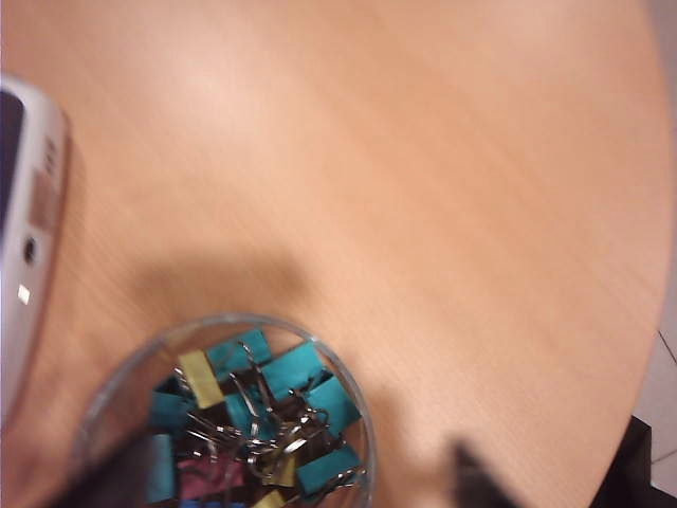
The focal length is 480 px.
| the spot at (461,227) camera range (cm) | 27 |
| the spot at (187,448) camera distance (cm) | 21 |
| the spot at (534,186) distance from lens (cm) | 28 |
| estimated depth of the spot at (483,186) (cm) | 28 |
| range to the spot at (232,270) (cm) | 25 |
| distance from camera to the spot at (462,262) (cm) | 26 |
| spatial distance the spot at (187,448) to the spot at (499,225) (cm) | 19 |
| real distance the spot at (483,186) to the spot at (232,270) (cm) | 15 |
